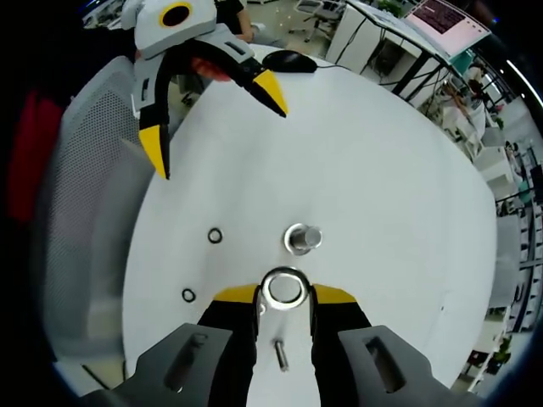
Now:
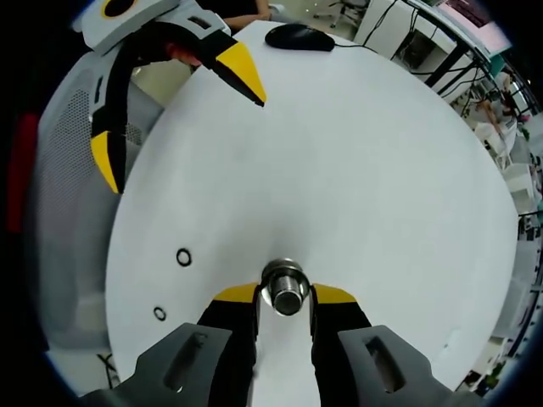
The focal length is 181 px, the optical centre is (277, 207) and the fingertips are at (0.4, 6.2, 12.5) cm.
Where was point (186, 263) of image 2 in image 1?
[216, 241]
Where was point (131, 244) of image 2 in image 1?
[159, 232]
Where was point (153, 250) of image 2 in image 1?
[183, 234]
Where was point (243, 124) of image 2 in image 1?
[258, 131]
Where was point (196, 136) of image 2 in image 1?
[218, 138]
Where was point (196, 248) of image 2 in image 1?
[225, 226]
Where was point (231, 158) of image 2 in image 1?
[248, 157]
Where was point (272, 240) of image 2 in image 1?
[282, 231]
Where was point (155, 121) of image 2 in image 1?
[178, 125]
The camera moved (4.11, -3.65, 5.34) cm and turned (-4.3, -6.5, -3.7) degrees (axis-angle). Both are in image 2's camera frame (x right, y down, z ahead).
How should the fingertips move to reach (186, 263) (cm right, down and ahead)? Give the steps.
In image 1: (216, 241)
Lens distortion: too large to triangulate
Estimated depth ≈ 15.6 cm
Right of the camera ≈ -9.1 cm
Down from the camera ≈ 5.6 cm
From the fingertips = (right, down, depth) − fingertips = (-9.1, 5.6, 15.6) − (0.4, 6.2, 12.5) = (-9.5, -0.6, 3.1) cm
Between the fingers? no
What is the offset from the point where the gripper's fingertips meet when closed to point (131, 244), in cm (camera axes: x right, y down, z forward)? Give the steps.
In image 1: (159, 232)
Lens distortion: too large to triangulate
Estimated depth ≈ 15.5 cm
Right of the camera ≈ -17.0 cm
Down from the camera ≈ 4.3 cm
From the fingertips = (right, down, depth) − fingertips = (-17.0, 4.3, 15.5) − (0.4, 6.2, 12.5) = (-17.4, -1.9, 3.0) cm
Between the fingers? no
